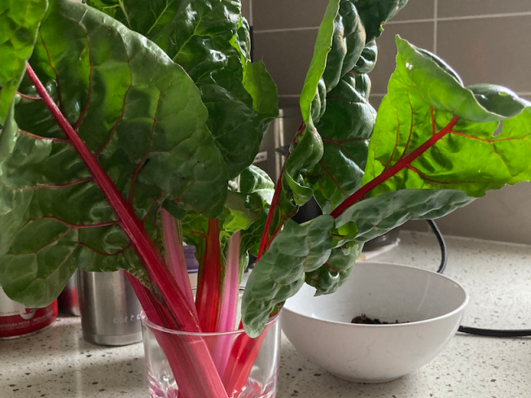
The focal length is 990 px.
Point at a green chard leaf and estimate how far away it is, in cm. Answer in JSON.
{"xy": [347, 72], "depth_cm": 66.4}
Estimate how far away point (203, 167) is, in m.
0.605
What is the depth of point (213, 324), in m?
0.681
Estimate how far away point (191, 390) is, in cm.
65.2
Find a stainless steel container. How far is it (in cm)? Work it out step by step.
Pixel: (108, 308)
Edges: (92, 271), (124, 345)
Size in pixels = √((124 − 92)² + (345 − 271)²) = 81 px
Physical size ≈ 7.9 cm
Depth = focal length × physical size ÷ size in pixels = 990 × 7.9 ÷ 81 = 96.6 cm
